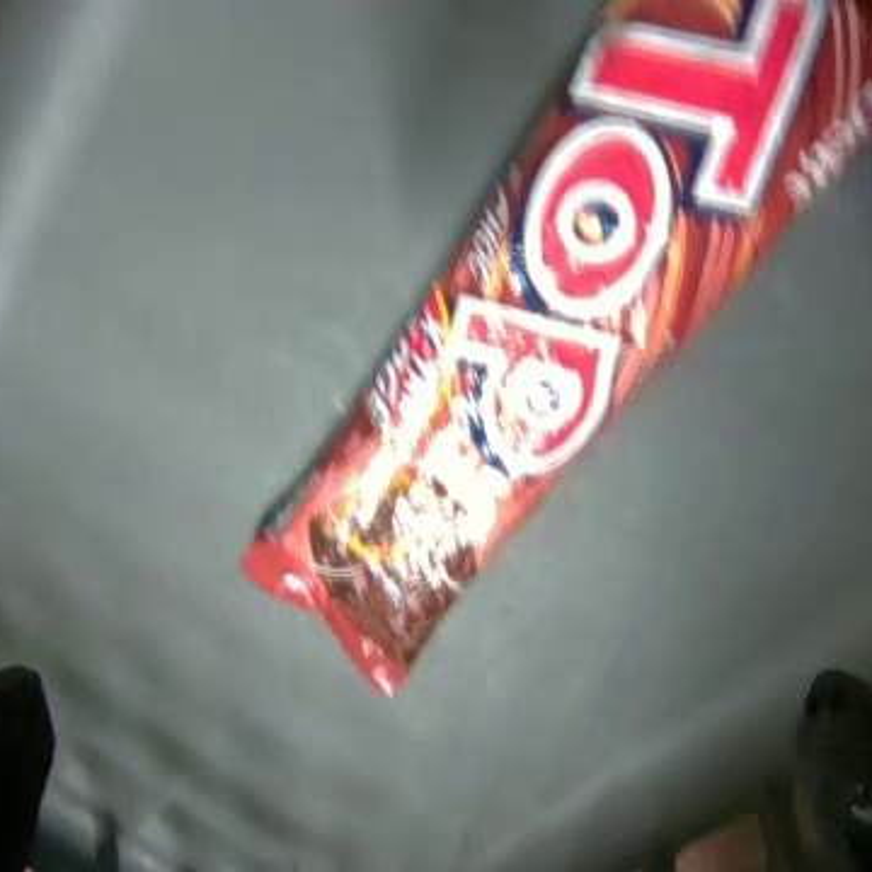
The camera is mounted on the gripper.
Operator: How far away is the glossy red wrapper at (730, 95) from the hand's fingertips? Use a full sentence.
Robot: Distance from the claw tips to the glossy red wrapper at (730, 95) is estimated at 0.103 m.
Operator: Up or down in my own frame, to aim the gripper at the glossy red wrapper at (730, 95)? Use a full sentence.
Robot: In the end effector's frame, the vertical direction toward the glossy red wrapper at (730, 95) is up.
